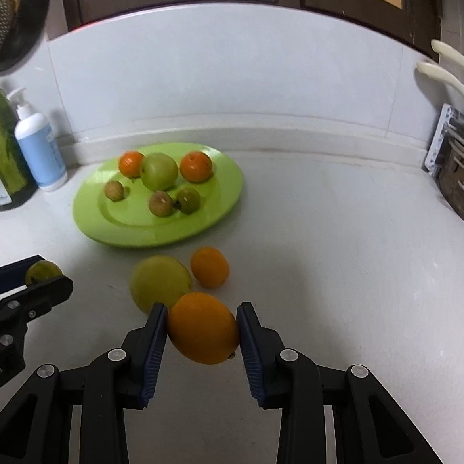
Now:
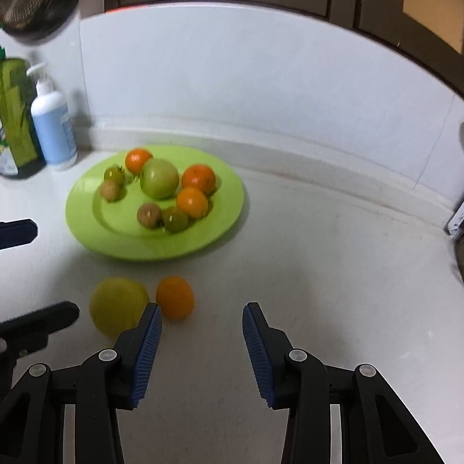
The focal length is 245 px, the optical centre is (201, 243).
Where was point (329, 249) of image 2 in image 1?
[327, 201]
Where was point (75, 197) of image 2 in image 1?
[81, 204]
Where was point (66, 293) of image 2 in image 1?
[97, 295]
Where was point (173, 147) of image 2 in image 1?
[160, 145]
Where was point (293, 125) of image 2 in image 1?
[266, 103]
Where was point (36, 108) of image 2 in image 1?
[21, 132]
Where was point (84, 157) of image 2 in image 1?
[74, 173]
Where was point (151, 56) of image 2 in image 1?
[124, 64]
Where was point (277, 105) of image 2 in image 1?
[249, 87]
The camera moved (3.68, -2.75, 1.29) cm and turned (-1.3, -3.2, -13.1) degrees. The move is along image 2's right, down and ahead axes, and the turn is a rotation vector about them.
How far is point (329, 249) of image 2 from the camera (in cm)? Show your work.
Same point in image 1: (327, 201)
Lens distortion: too large to triangulate
Estimated depth ≈ 26.5 cm
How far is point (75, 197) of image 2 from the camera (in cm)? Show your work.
Same point in image 1: (81, 204)
Lens distortion: too large to triangulate
Estimated depth ≈ 28.1 cm
